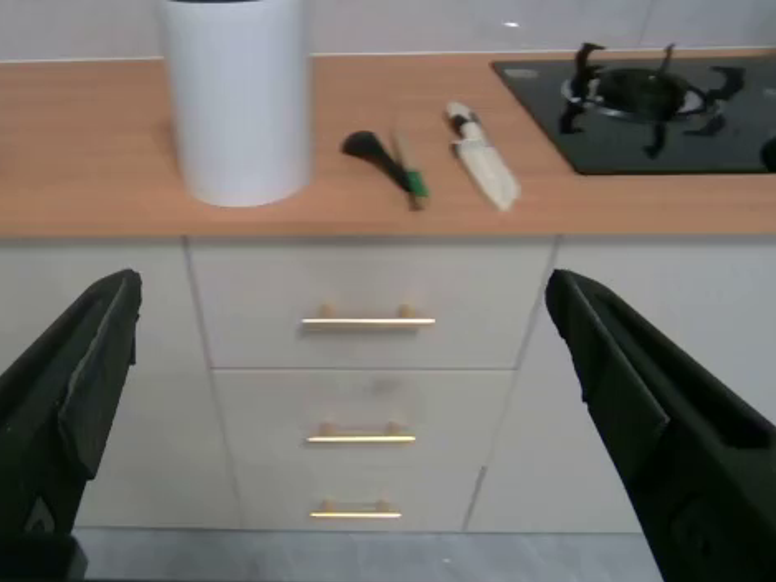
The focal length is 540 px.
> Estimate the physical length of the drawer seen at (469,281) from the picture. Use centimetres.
37.6 cm
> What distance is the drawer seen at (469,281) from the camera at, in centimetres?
59.5 cm
